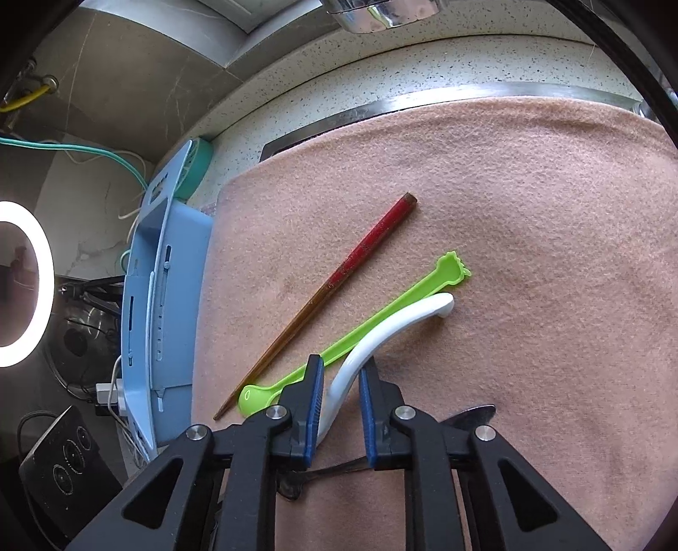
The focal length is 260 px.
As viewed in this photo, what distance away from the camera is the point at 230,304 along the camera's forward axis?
18.8 centimetres

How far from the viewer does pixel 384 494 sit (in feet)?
0.351

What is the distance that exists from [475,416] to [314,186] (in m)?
0.156

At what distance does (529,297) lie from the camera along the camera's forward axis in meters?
0.086

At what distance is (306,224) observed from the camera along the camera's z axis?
0.156 m

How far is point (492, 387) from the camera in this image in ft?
0.296

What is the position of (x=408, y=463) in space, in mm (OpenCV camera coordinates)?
(20, 50, 65)

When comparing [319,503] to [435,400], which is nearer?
[435,400]

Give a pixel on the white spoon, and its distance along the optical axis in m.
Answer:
[382,335], 0.105 m

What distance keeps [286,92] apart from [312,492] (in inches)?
16.66

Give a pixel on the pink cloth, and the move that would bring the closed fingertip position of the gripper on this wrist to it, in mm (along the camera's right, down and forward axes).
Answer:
[530, 212], offset (81, -72, -42)

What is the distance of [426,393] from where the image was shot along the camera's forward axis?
0.106 meters

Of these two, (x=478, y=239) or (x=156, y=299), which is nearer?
(x=478, y=239)

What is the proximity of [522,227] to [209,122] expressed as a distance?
0.453 metres

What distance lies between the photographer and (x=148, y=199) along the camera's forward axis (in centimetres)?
27.0

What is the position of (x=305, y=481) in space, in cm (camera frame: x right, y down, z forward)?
(-2.2, 11.6, 13.3)

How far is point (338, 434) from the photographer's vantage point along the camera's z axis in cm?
12.6

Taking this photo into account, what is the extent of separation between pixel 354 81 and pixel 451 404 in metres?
0.295

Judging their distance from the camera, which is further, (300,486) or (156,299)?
(156,299)
